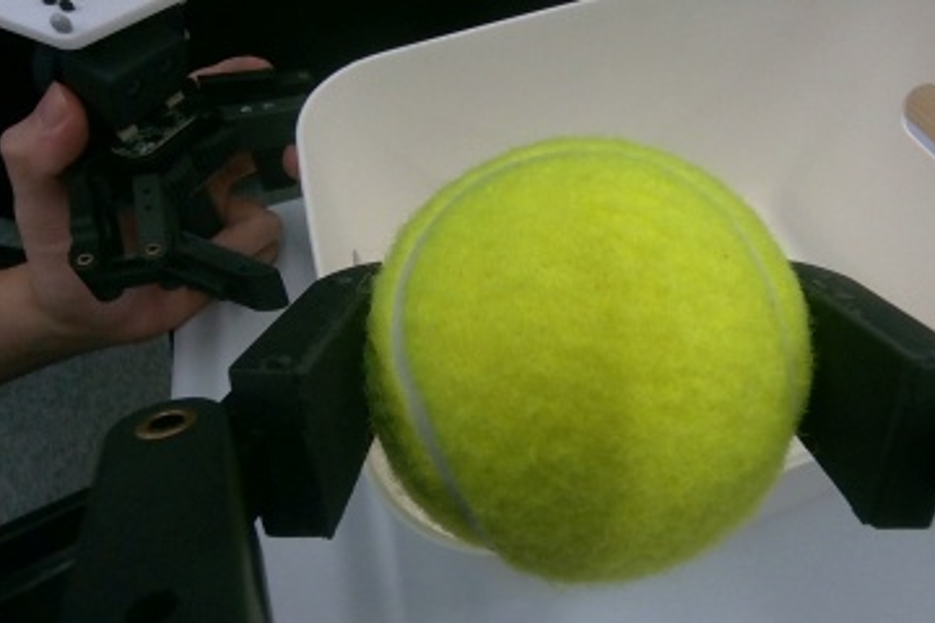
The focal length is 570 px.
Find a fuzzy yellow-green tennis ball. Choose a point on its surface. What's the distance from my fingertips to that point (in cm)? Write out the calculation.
Where the fingertips would meet: at (581, 344), depth ≈ 11.2 cm
Fuzzy yellow-green tennis ball: at (588, 356), depth ≈ 7.2 cm
Ahead = object depth - fingertip depth = 7.2 - 11.2 = -4.0 cm
Right of the fingertips ≈ -0.2 cm
Down from the fingertips ≈ -0.1 cm
Total distance = sqrt(ahead^2 + right^2 + down^2) = sqrt((-4.0)^2 + (-0.2)^2 + (-0.1)^2) = 4.0 cm
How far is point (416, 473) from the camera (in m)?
0.08
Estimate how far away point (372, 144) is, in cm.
22.1
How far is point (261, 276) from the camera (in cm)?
21.1
